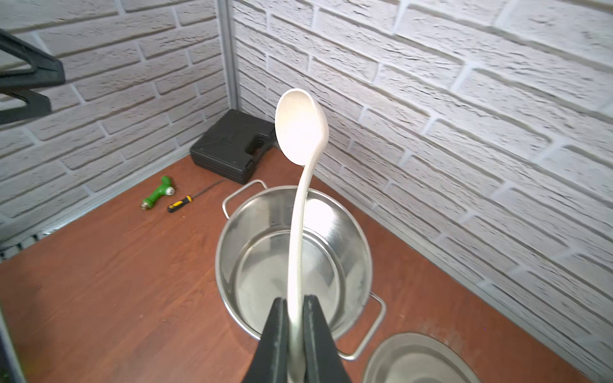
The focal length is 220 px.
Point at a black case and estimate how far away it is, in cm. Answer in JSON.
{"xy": [228, 150], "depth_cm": 65.4}
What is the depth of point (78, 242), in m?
0.509
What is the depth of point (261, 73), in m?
0.619
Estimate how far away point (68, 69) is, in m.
0.449
